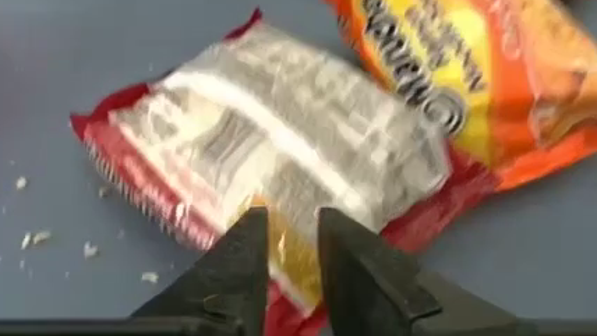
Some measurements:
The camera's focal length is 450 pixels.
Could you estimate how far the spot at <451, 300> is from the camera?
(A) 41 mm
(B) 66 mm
B

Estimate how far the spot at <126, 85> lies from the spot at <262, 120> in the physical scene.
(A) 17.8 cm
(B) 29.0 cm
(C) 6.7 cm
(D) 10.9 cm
D

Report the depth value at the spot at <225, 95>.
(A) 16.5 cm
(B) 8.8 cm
A

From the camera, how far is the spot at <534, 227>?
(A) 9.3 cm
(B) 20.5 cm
B

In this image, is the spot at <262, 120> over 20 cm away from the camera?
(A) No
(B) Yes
A

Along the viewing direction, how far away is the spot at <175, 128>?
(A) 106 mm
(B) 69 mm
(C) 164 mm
C

